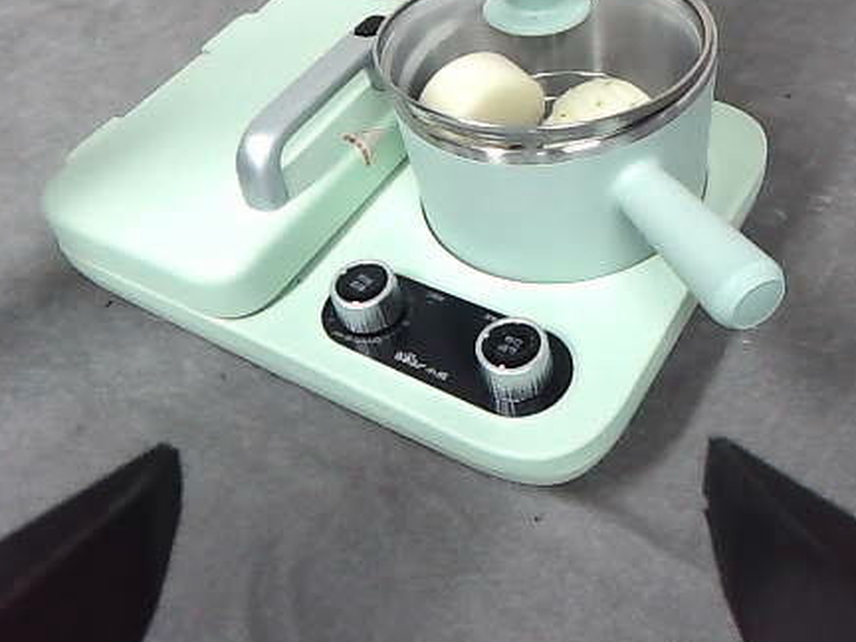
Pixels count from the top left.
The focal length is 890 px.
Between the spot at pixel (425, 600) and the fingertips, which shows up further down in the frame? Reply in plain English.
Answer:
In the frame, the spot at pixel (425, 600) appears further down.
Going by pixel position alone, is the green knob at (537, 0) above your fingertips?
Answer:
Yes.
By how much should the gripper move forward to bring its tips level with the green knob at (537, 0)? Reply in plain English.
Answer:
Counting only the direction the gripper points, the green knob at (537, 0) is ahead of the jaw tips by 312 millimetres.
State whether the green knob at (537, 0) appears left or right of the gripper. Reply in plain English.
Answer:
Measured against the claw, the green knob at (537, 0) lies right.
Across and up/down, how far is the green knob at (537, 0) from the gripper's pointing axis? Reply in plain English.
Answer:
The sideways and vertical offset from the gripper's axis to the green knob at (537, 0) is 43 millimetres right and 34 millimetres up.
